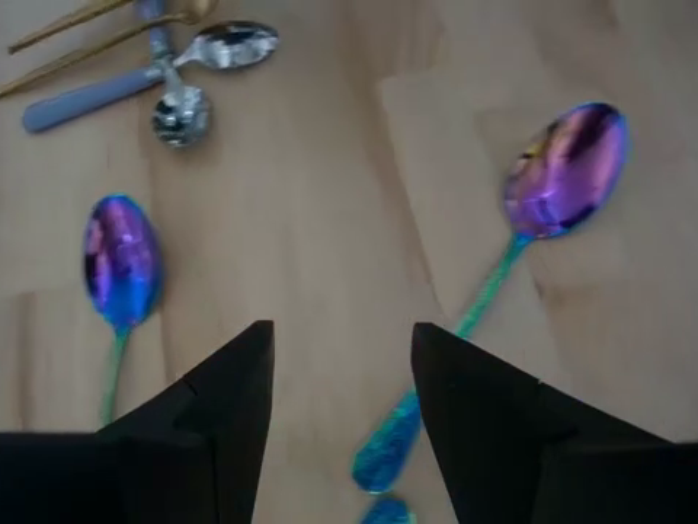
If a marble started at the lilac handle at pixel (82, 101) and rolled straight toward the left edge of the photo, would it cross the photo's centre line?
No
Which side of the lilac handle do I nudge, left or right, so it ends up farther from the middle of the image?
Right
